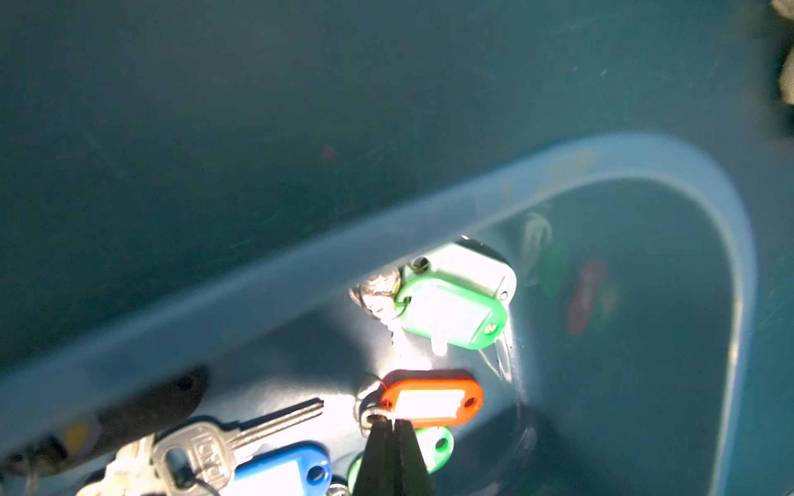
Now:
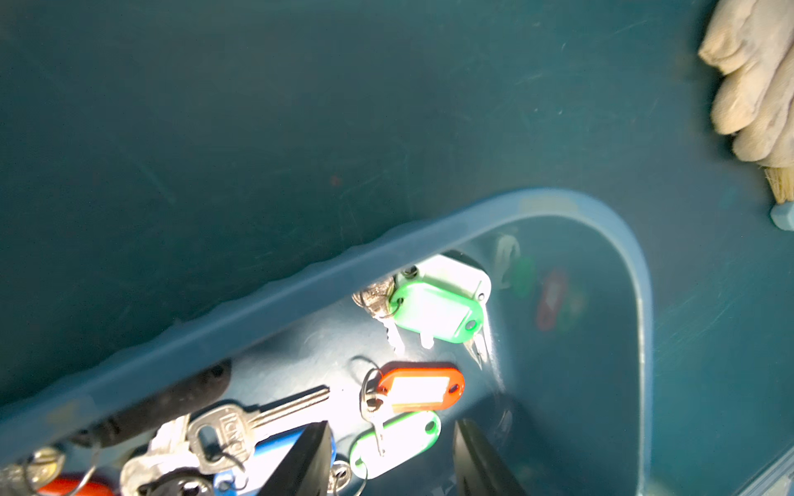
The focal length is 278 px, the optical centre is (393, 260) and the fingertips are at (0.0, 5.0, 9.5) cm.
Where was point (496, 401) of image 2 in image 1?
[517, 415]
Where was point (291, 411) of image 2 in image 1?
[277, 428]
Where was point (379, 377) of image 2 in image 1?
[382, 389]
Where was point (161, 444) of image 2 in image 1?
[120, 470]
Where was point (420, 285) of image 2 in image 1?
[431, 282]
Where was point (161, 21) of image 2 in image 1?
out of view
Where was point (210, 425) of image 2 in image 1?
[179, 446]
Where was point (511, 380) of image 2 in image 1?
[535, 391]
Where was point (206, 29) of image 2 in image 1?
out of view
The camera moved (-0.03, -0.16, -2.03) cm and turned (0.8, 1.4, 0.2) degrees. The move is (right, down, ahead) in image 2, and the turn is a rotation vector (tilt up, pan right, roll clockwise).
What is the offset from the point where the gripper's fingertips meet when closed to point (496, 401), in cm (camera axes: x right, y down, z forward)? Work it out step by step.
Match in image 1: (517, 415)
Lens distortion: small
Corrected for the turn = (517, 415) rotated by (-0.8, -1.4, -0.2) degrees = (510, 418)
Parallax in y = 418 - 401 = 17 px
Pixels from centre = 418 - 260 = 158 px
Depth = (focal length * move down - pixels from centre * move ahead) / parallax = (278 * (-0.16) - 158 * (-2.03)) / 17 = (-44.48 - (-320.74)) / 17 = 276.26 / 17 = 16.3 cm
Right of the camera ≈ 6.0 cm
Down from the camera ≈ 7.7 cm
Offset = (right, down, depth) - fingertips = (6.0, 7.7, 16.3) - (0.0, 5.0, 9.5) = (6.0, 2.7, 6.8) cm
Is that point where the fingertips would close? no
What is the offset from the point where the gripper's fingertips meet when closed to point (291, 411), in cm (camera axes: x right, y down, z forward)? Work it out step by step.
Match in image 1: (277, 428)
Lens distortion: small
Corrected for the turn = (277, 428) rotated by (-0.8, -1.4, -0.2) degrees = (268, 436)
Parallax in y = 436 - 411 = 25 px
Pixels from centre = 436 - 260 = 176 px
Depth = (focal length * move down - pixels from centre * move ahead) / parallax = (278 * (-0.16) - 176 * (-2.03)) / 25 = (-44.48 - (-357.28)) / 25 = 312.8 / 25 = 12.5 cm
Right of the camera ≈ -4.6 cm
Down from the camera ≈ 6.3 cm
Offset = (right, down, depth) - fingertips = (-4.6, 6.3, 12.5) - (0.0, 5.0, 9.5) = (-4.6, 1.3, 3.0) cm
Is that point where the fingertips would close? no
